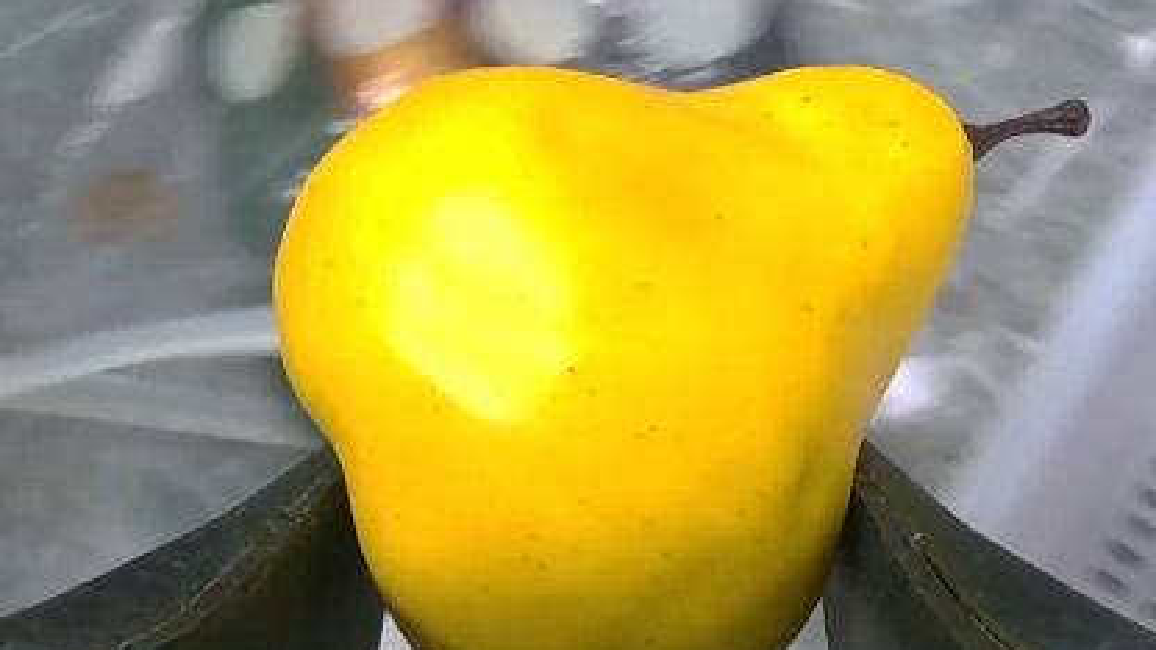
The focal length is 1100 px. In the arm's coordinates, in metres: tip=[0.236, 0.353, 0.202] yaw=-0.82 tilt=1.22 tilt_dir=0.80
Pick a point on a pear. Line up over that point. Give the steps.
Pear: pixel (623, 359)
Where the gripper would land: (604, 459)
Offset right in the image ≈ 0.011 m
Offset up in the image ≈ -0.002 m
Image right, in the arm's axes = (cos(yaw), sin(yaw)) = (cos(-0.82), sin(-0.82)) = (0.682, -0.731)
Image up, in the arm's axes = (-sin(yaw), cos(yaw)) = (0.731, 0.682)
Move = offset right · image right + offset up · image up = 0.011 · (0.682, -0.731) + (-0.002) · (0.731, 0.682) = (0.006, -0.009) m
New position = tip + move = (0.236, 0.353) + (0.006, -0.009) = (0.242, 0.344) m
Length of the move = √(0.006² + (-0.009)²) = 0.011 m
Lined up to begin with (within 0.02 m)? 0.011 < 0.02, so yes
